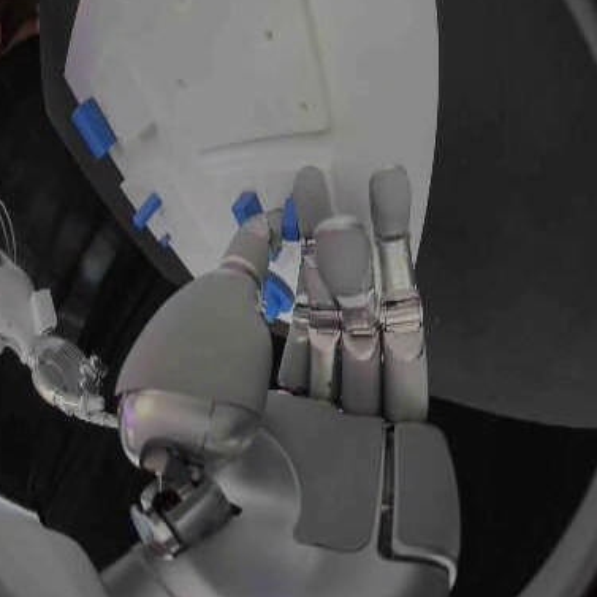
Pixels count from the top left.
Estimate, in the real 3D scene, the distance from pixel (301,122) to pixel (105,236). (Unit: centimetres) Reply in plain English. The distance from pixel (301,122) to pixel (105,236) is 87.9 cm.
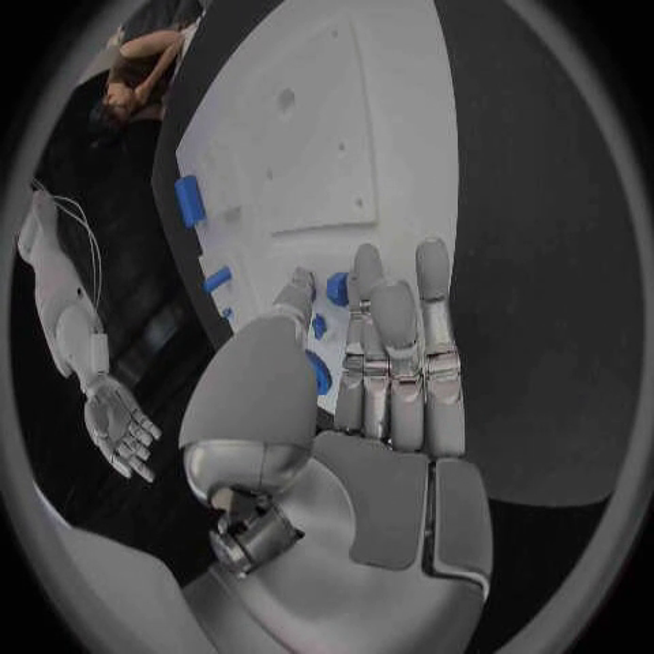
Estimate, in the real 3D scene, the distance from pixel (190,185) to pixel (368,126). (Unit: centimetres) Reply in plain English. The distance from pixel (190,185) to pixel (368,126) is 25.9 cm.
